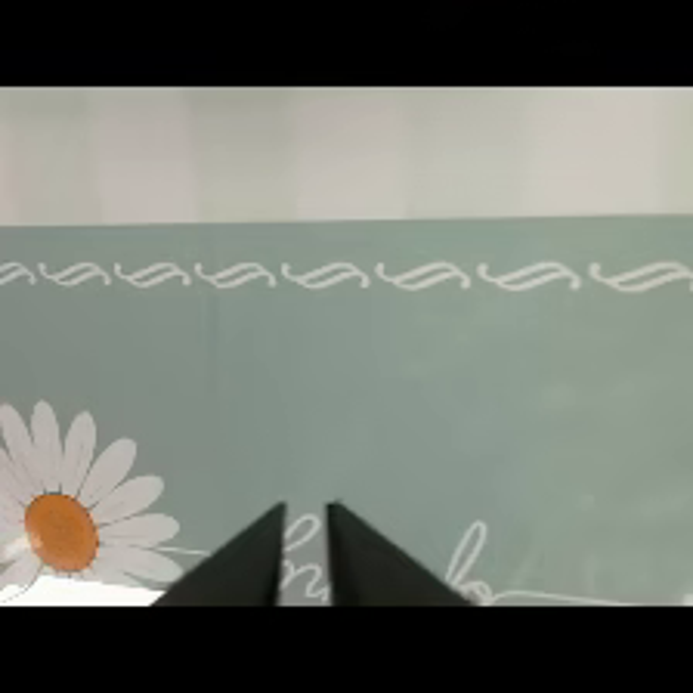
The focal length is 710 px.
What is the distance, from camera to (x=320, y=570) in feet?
0.94

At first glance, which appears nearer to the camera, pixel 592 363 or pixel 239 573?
pixel 239 573

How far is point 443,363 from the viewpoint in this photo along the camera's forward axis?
0.25 m

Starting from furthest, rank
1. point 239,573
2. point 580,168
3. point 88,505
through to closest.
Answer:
point 88,505, point 580,168, point 239,573

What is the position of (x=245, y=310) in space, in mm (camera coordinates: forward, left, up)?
(272, 21, 29)

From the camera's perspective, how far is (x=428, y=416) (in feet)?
0.85

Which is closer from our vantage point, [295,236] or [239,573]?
[239,573]

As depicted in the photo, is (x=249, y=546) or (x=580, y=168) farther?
(x=580, y=168)

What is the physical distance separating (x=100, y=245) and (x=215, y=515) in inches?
4.70

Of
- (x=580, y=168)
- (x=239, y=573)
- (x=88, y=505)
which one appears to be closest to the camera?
(x=239, y=573)

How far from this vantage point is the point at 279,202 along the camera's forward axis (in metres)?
0.26

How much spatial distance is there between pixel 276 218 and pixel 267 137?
0.03 m

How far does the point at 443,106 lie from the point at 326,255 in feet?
0.21

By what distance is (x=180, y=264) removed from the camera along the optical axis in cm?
27.6

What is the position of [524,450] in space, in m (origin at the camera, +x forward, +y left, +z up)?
(0.250, -0.079, -0.023)

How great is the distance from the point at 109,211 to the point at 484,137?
14.4cm

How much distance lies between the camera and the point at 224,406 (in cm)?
28.4

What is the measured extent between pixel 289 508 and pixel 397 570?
14.0 centimetres

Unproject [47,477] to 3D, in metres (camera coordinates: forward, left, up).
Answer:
(0.317, 0.113, -0.041)

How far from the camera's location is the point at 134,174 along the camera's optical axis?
27.4 centimetres

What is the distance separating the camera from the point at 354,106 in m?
0.24

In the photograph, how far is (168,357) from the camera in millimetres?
287

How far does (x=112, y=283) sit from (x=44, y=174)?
0.166 feet
